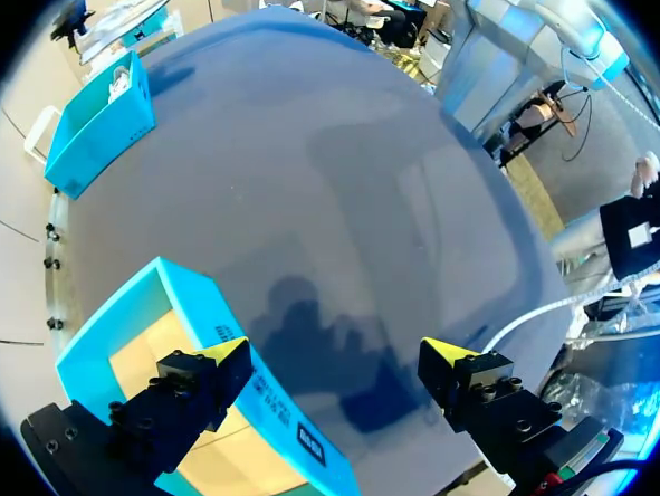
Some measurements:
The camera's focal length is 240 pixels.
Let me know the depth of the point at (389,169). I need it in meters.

0.401m

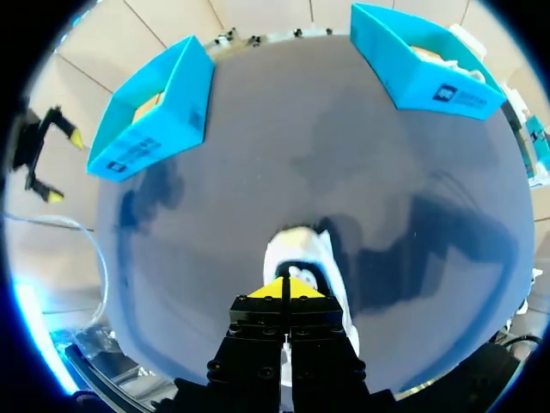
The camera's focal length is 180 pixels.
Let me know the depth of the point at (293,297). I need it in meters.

0.089m

